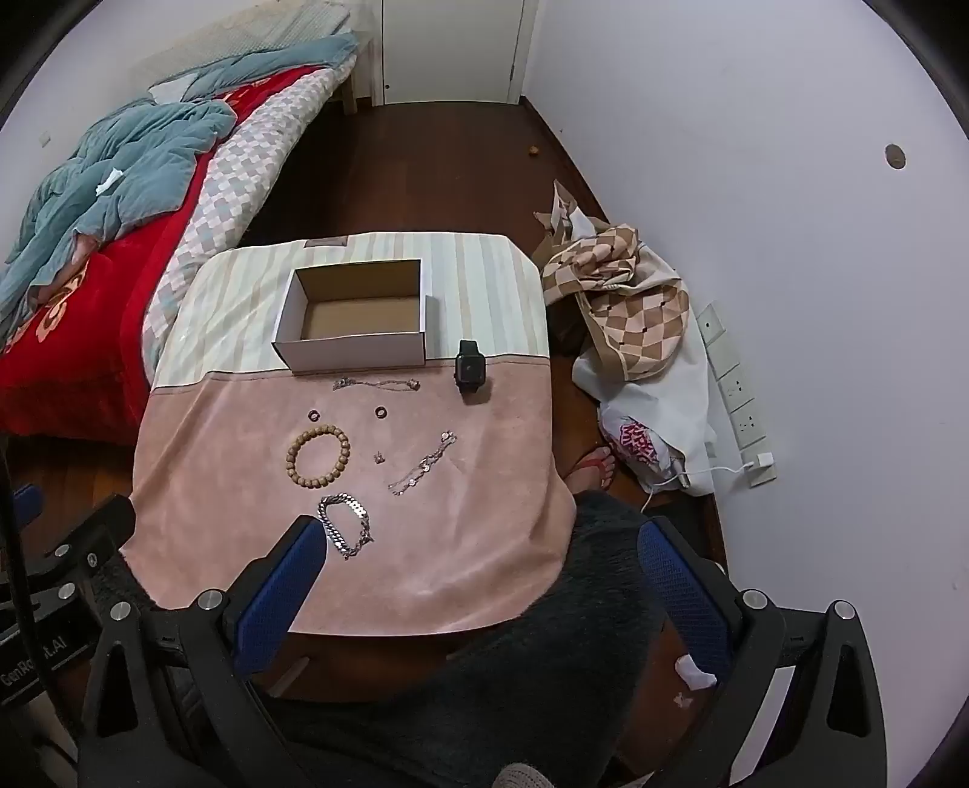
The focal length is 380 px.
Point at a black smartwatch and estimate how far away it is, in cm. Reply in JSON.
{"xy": [469, 365], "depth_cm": 42.4}
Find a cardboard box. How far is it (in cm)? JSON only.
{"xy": [348, 316], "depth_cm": 48.9}
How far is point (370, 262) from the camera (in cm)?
44.6
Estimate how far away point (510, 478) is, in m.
0.42
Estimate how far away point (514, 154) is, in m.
1.52
